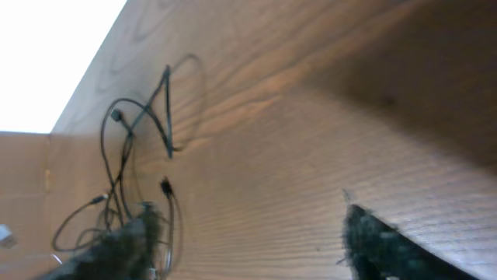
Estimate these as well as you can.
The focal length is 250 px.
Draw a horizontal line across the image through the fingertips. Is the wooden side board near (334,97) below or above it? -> In the image, the wooden side board near (334,97) is above the fingertips.
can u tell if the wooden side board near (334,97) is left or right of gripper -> For the wooden side board near (334,97), it's right.
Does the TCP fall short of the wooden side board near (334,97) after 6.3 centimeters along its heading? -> Yes.
